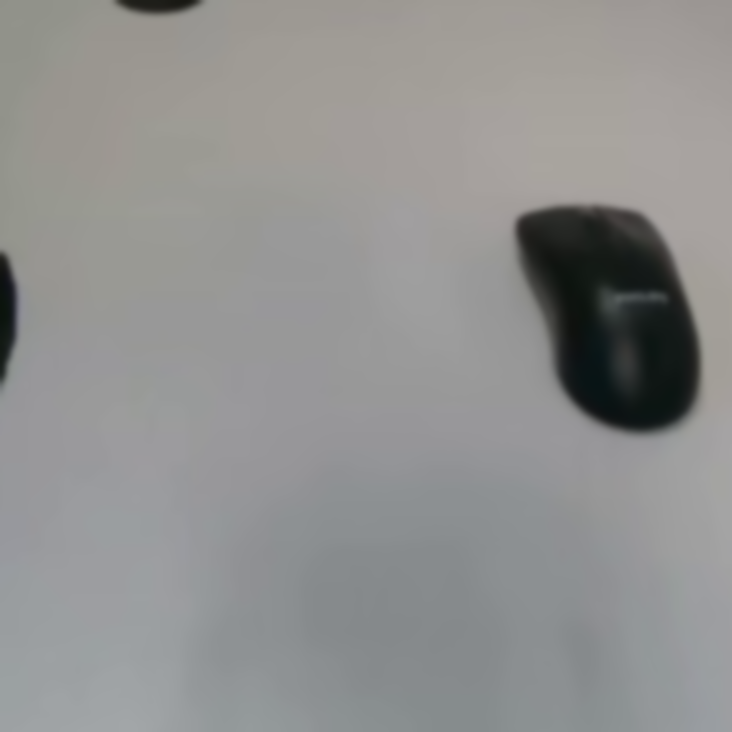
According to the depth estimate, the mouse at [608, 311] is 38.0 centimeters from the camera.
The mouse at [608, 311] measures 5.2 centimeters across.
